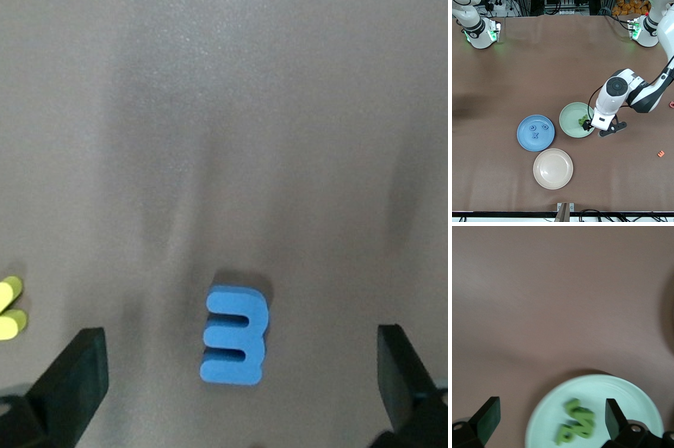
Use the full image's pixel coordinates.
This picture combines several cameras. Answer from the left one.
Looking down the gripper's axis, the fingertips are behind the letter located at (237, 336) by 1.0 centimeters.
In the wrist camera view, aligning the jaws with the letter located at (237, 336) takes a move of 0.3 centimeters to the left and 0.7 centimeters down.
